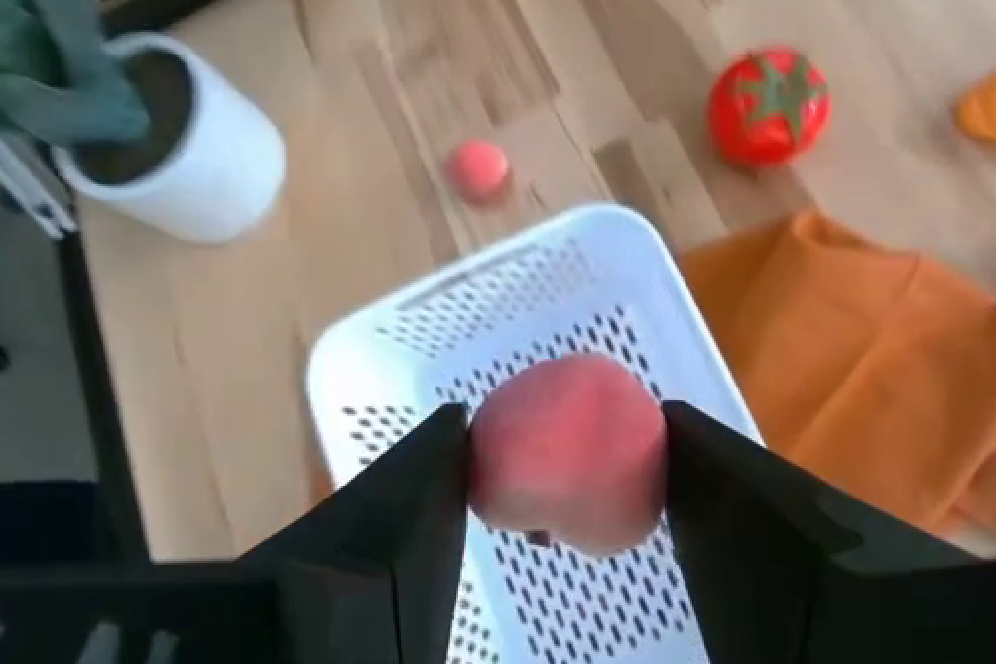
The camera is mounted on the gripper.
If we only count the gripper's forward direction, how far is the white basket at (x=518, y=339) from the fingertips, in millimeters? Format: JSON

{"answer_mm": 203}

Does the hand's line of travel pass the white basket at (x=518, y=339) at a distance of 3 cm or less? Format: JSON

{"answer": false}

